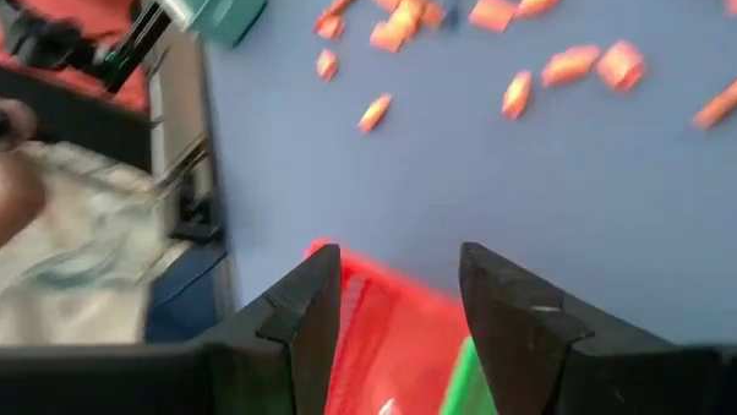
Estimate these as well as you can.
axial distance tip to the red tray near 388,340 ... 11.0 cm
the red tray near 388,340 vert. offset from the gripper axis, wrist cam ... down: 12.3 cm
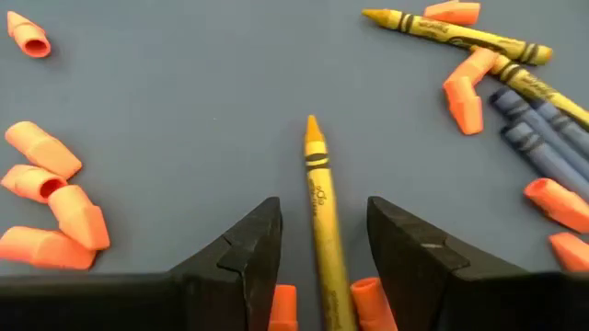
the yellow crayon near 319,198 vert. offset from the gripper axis, wrist cam ... up: 0.7 cm
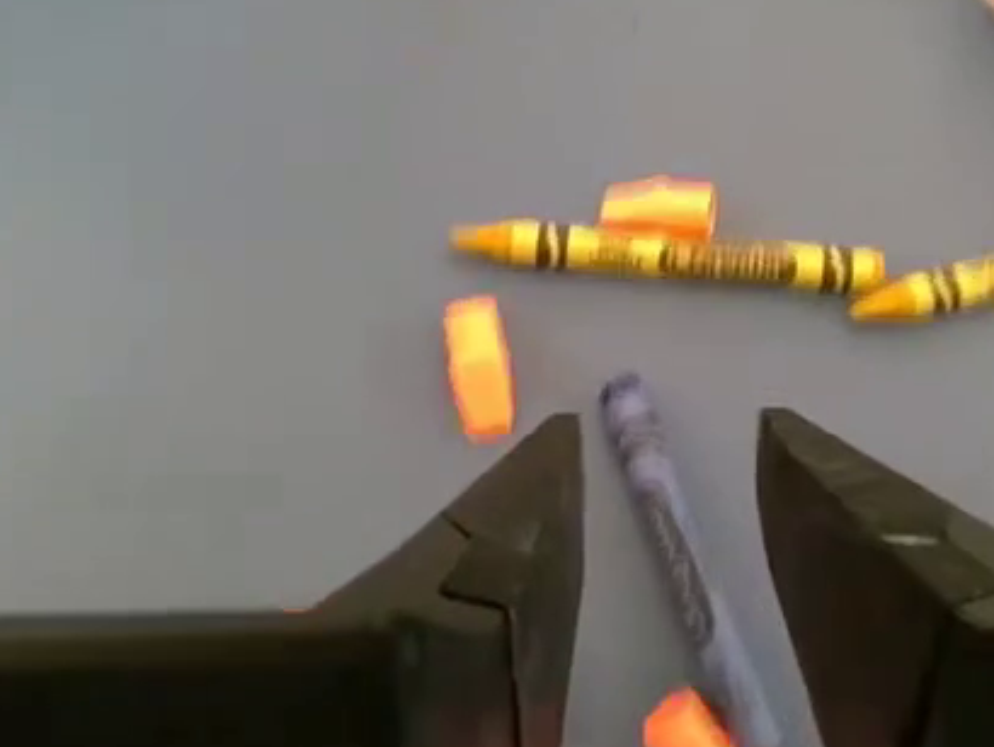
the dark blue crayon near 653,508 vert. offset from the gripper axis, wrist cam ... down: 2.9 cm
